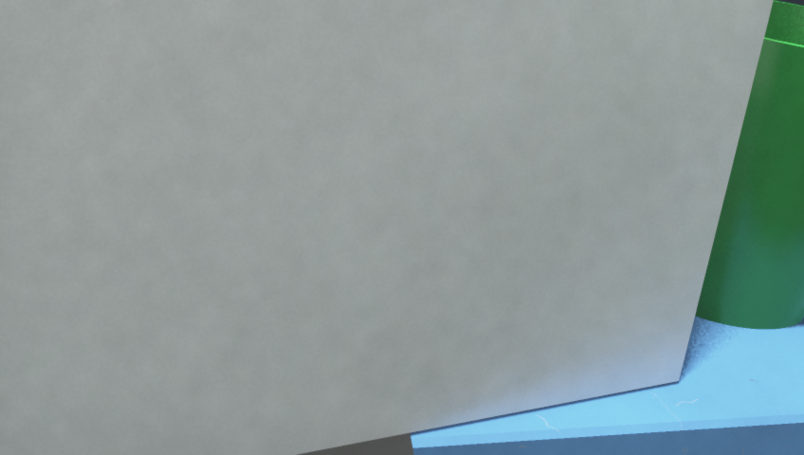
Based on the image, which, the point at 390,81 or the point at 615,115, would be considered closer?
the point at 390,81

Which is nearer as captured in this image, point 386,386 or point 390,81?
point 390,81

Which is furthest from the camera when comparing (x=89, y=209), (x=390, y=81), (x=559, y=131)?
(x=559, y=131)

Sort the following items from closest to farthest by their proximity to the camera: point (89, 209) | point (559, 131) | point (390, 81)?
point (89, 209) → point (390, 81) → point (559, 131)

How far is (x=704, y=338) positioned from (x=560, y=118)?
146mm

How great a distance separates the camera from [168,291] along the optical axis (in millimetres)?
323

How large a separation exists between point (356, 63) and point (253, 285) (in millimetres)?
60

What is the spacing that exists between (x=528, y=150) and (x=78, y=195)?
0.417ft

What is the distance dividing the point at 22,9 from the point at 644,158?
19.1cm

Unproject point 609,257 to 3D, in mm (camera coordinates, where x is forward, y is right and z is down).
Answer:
(403, 62, 9)

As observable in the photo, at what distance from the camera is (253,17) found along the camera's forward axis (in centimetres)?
30.7

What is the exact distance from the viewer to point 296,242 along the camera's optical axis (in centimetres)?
33.8

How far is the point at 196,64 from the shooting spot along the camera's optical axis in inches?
11.97

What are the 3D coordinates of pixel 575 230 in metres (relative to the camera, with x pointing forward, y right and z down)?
(0.391, 0.050, 0.001)

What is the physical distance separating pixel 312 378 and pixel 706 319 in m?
0.20

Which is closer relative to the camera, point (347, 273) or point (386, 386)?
point (347, 273)

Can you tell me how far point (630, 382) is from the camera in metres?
0.43

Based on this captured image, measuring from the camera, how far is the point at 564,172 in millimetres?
379

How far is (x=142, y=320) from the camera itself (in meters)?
0.32

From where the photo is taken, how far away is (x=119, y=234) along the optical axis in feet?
1.02

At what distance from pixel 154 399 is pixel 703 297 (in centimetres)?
23.7

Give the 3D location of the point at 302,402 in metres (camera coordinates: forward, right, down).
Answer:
(0.359, -0.026, 0.046)

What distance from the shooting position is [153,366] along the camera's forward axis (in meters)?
0.33
